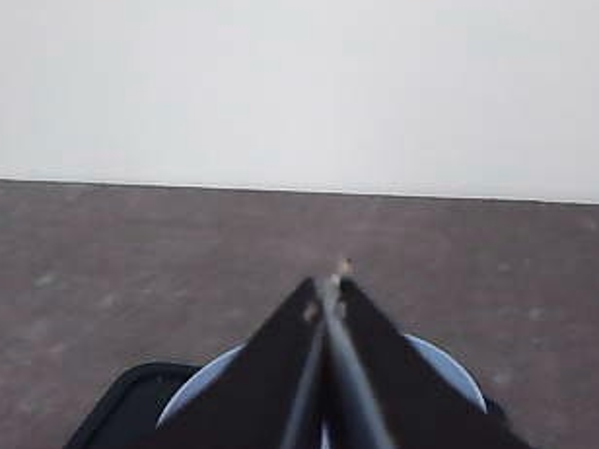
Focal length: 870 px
Seen from the camera, the surface at (162, 335) lies at a depth of 27.0 inches.
Measured point to point, the surface at (92, 53) and the surface at (162, 335) are 14.2 inches apart.
The depth of the surface at (419, 181) is 33.7 inches.
